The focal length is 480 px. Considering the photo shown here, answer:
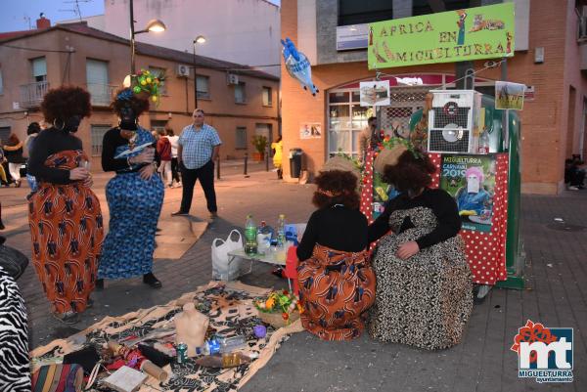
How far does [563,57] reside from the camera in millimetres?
11430

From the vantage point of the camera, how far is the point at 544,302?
4637 mm

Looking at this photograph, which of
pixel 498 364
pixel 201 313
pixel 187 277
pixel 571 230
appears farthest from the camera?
pixel 571 230

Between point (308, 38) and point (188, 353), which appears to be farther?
point (308, 38)

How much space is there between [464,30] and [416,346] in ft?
10.3

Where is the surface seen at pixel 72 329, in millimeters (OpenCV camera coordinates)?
(-1901, 1155, 4164)

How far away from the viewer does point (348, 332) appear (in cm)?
384

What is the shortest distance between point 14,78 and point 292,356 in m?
25.4

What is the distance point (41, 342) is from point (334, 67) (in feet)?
38.2

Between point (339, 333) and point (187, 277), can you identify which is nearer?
point (339, 333)

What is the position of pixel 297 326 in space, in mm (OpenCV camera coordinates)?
(37, 1093, 4031)

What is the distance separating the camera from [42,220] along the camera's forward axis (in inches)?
162

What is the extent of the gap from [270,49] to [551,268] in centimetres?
3059

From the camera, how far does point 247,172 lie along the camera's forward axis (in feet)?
64.8

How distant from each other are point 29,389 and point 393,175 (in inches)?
113

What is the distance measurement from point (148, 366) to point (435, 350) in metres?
2.10

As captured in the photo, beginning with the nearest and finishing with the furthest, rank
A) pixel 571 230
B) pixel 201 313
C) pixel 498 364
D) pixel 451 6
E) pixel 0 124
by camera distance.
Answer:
pixel 498 364 < pixel 201 313 < pixel 571 230 < pixel 451 6 < pixel 0 124

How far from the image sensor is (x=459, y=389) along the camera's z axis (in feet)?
10.2

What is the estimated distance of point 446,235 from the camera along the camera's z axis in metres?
3.60

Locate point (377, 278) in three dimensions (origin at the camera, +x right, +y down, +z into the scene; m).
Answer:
(0.65, 0.63, 3.73)

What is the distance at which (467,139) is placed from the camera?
448 centimetres

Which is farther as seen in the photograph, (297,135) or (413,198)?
(297,135)

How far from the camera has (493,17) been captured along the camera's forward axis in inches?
184
